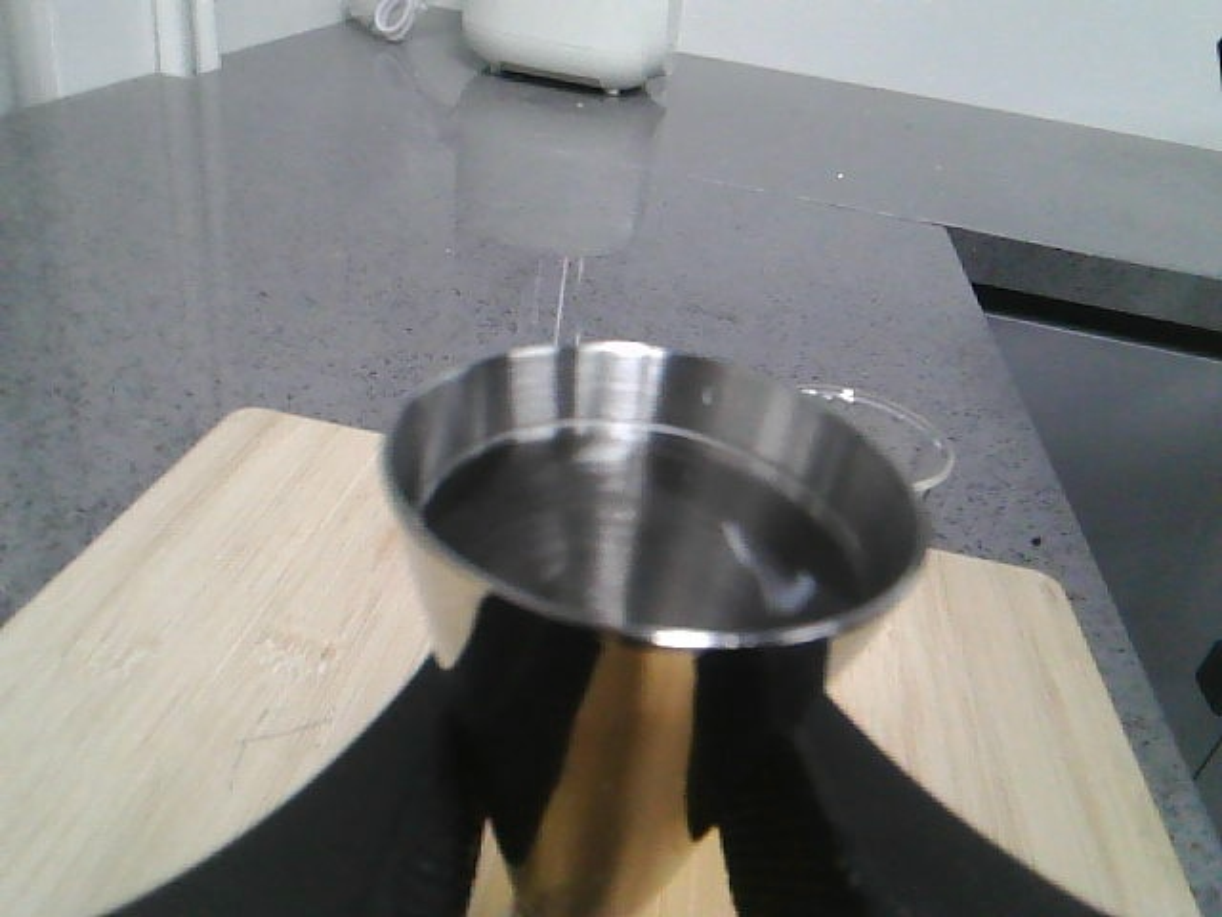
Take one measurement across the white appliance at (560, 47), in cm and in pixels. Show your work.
Actual span ≈ 20.1 cm
Edges: (468, 47), (673, 47)
Span in pixels = 673 − 468 = 205 px
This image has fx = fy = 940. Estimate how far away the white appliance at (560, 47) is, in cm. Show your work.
Distance = focal length × actual span ÷ span in pixels = 940 × 20.1 ÷ 205 = 92.2 cm
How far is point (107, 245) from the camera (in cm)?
46.2
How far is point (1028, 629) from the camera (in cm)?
28.0
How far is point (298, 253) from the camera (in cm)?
48.7
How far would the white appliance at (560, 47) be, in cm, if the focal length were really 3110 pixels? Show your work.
Distance = focal length × actual span ÷ span in pixels = 3110 × 20.1 ÷ 205 = 304.9 cm
